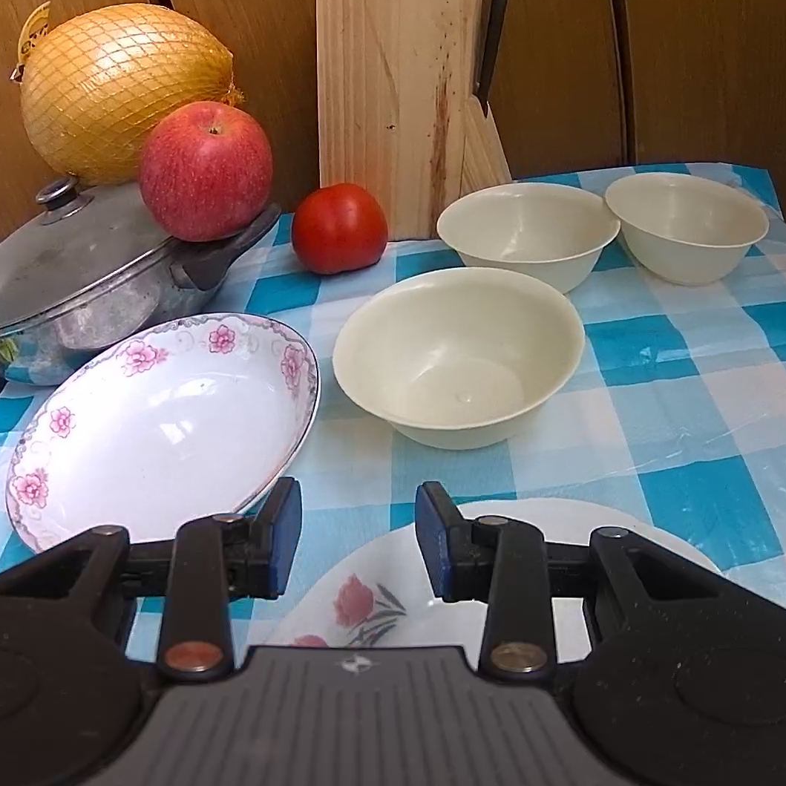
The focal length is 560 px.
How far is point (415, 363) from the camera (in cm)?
29.7
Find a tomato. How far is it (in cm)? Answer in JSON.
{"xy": [340, 225], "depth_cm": 38.4}
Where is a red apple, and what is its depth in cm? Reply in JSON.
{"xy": [208, 158], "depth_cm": 28.7}
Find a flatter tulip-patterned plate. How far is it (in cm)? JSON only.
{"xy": [179, 426], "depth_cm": 31.6}
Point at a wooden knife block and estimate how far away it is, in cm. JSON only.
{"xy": [406, 128], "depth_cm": 37.9}
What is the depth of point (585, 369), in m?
0.28
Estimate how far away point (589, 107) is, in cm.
43.1
